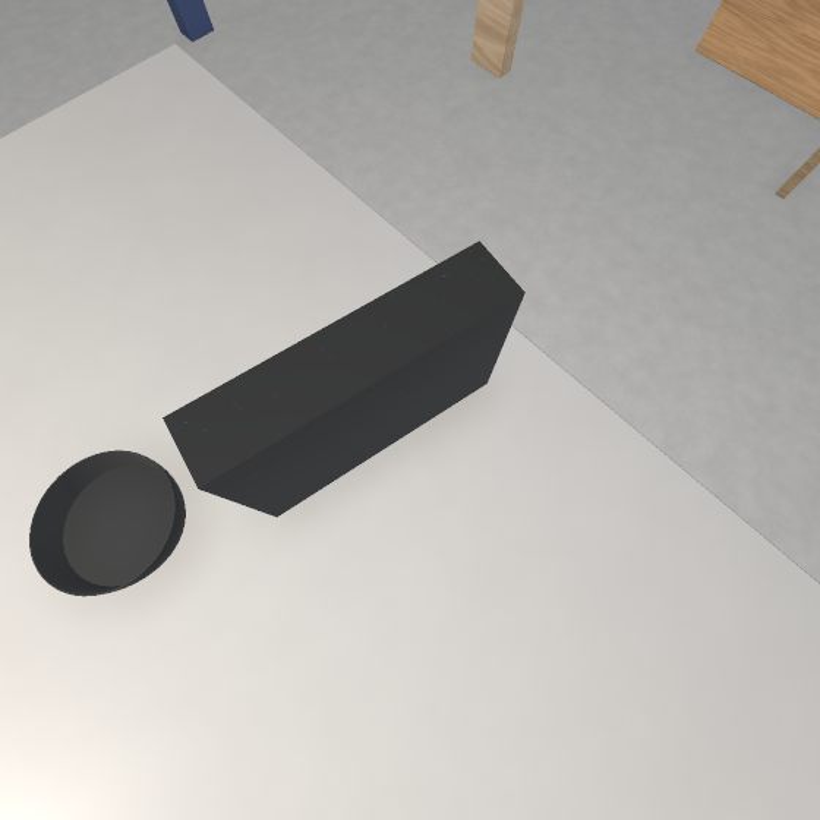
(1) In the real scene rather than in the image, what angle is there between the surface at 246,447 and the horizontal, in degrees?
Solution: 1
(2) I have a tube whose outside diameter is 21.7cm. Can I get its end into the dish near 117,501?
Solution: no
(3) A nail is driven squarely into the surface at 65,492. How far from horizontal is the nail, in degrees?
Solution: 11
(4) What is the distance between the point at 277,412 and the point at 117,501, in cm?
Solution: 23.3
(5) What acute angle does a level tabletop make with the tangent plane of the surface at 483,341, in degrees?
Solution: 90
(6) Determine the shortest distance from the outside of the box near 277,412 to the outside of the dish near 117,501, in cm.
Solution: 5.5
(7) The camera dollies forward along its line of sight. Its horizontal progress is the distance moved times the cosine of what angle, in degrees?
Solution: 70
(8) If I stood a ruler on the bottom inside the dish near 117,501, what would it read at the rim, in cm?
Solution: 2.7
